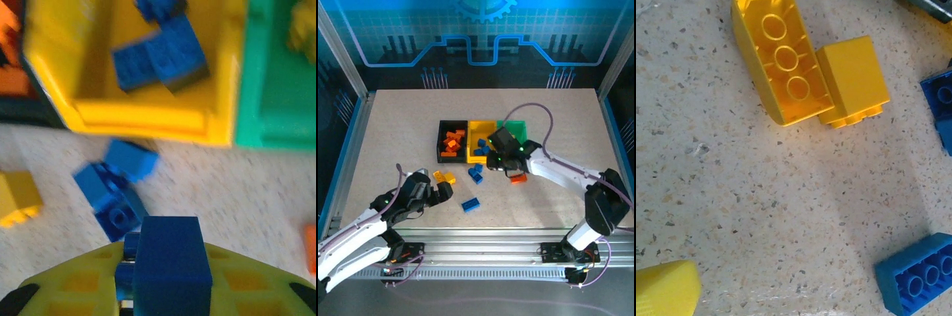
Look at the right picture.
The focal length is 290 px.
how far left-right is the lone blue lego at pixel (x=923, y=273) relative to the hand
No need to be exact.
56 mm right
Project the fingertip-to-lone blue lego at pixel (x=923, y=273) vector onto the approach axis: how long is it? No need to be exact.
about 75 mm
